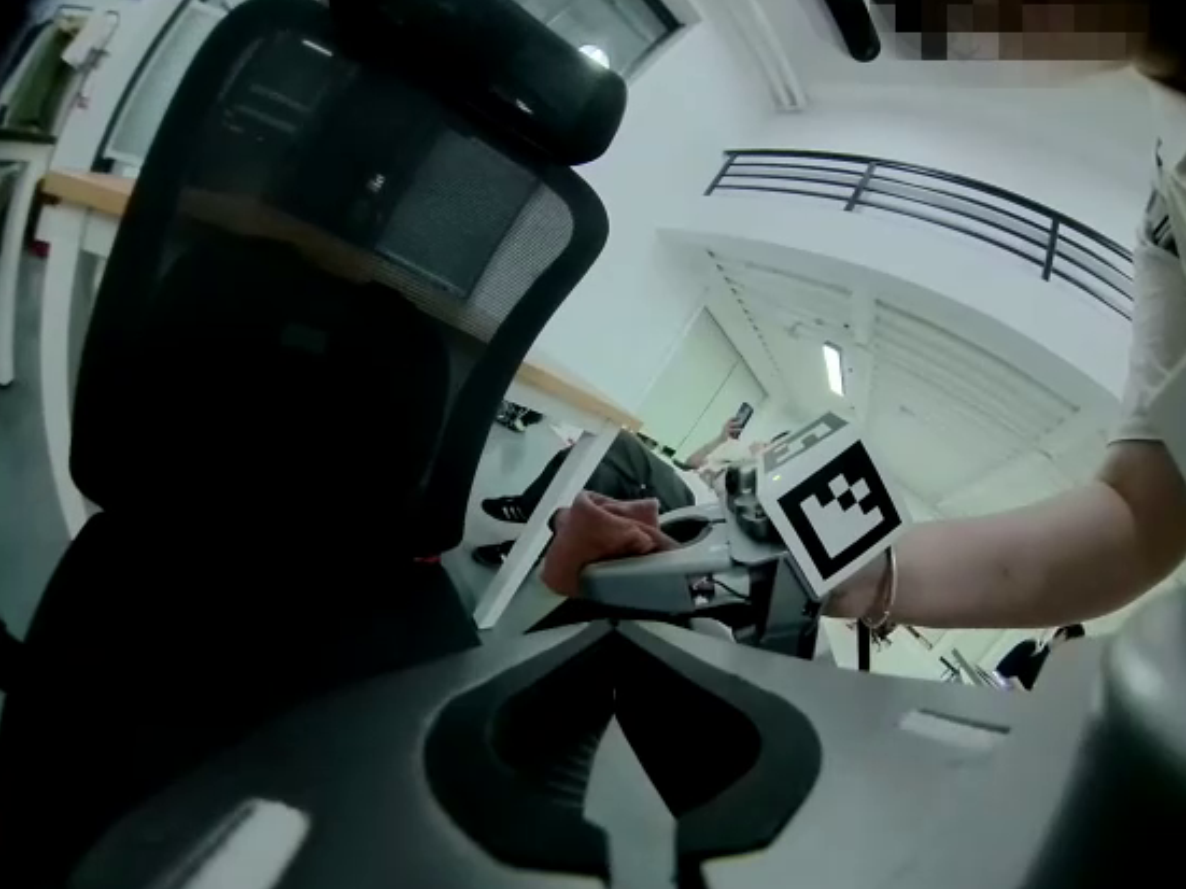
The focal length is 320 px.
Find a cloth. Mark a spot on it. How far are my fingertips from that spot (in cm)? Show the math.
Where the fingertips would meet: pixel (634, 617), depth ≈ 11.0 cm
Cloth: pixel (603, 534), depth ≈ 20.2 cm
Forward = object depth - fingertip depth = 20.2 - 11.0 = 9.2 cm
Right of the fingertips ≈ -1.3 cm
Down from the fingertips ≈ -1.1 cm
Distance = √(forward² + right² + down²) = √(9.2² + (-1.3)² + (-1.1)²) = 9.4 cm
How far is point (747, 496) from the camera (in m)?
0.194
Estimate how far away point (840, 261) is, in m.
1.747
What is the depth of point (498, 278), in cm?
32.4
